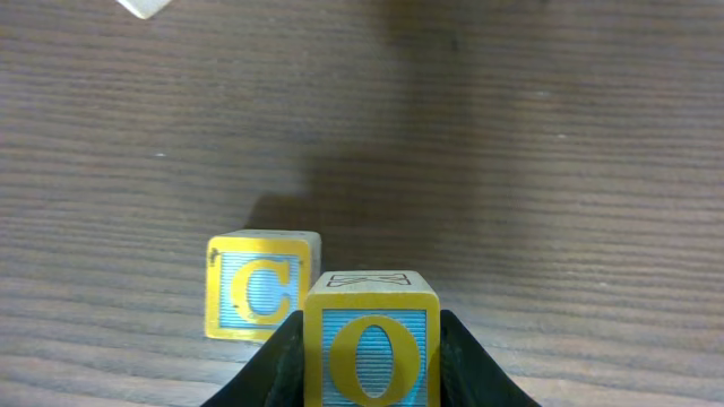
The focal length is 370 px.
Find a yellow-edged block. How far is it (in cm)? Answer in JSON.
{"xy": [370, 309], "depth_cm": 7.6}
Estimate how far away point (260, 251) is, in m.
0.105
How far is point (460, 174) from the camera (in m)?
0.137
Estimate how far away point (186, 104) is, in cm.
13.5
